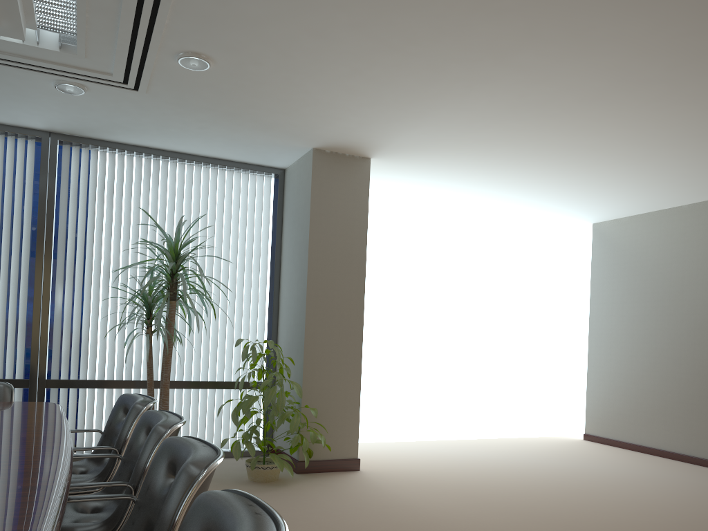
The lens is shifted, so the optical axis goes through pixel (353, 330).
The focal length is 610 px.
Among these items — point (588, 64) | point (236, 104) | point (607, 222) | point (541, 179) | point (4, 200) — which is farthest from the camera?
point (607, 222)

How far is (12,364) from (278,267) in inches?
105

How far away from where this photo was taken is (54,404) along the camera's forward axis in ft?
13.4

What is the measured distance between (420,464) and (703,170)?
400cm

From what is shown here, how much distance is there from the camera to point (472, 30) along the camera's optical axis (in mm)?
3448

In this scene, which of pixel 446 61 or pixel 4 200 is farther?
pixel 4 200

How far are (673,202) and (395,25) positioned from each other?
5147 millimetres

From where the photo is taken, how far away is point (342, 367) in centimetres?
584

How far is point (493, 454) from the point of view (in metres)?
7.09

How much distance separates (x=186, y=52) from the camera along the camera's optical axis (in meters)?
3.87

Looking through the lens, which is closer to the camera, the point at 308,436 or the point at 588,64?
the point at 588,64

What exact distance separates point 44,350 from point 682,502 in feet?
18.9

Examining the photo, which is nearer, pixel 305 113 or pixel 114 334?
pixel 305 113

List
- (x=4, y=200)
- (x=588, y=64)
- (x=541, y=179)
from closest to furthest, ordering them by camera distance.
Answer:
(x=588, y=64) → (x=4, y=200) → (x=541, y=179)

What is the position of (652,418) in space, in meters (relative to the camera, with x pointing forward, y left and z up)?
(7.56, -3.70, -1.09)

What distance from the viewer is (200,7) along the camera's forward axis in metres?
3.32

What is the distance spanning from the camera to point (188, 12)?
3.38 meters

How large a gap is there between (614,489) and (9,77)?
598 cm

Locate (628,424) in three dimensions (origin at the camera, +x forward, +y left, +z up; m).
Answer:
(7.87, -3.55, -1.22)

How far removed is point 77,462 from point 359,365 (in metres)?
2.80

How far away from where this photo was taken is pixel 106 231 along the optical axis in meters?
5.87

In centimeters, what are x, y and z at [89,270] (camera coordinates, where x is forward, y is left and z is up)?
(579, 251, 57)

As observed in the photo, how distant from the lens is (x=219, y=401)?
6311 millimetres
